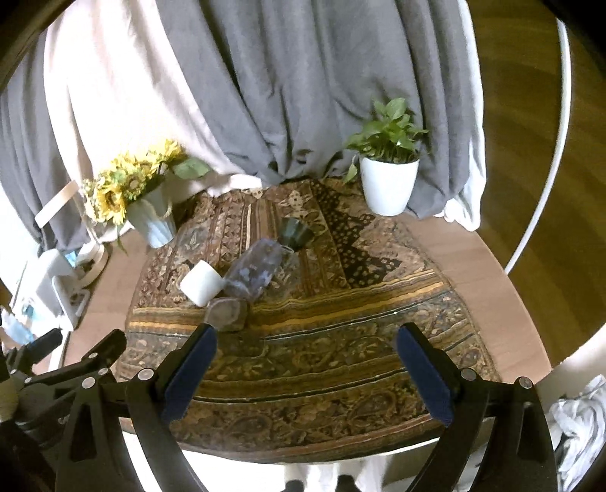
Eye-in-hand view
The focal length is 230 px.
If you stretched a string from the spot at pixel 463,134 straight to the spot at pixel 266,396, how long would it be? 60.6 cm.
How much farther away does the spot at pixel 369,107 sit than the spot at pixel 463,134? 11.3 cm.
farther from camera: the spot at pixel 162,191 or the spot at pixel 337,291? The spot at pixel 162,191.
Compute the depth of the spot at pixel 368,201 in camera coordinates. 55.8 cm.
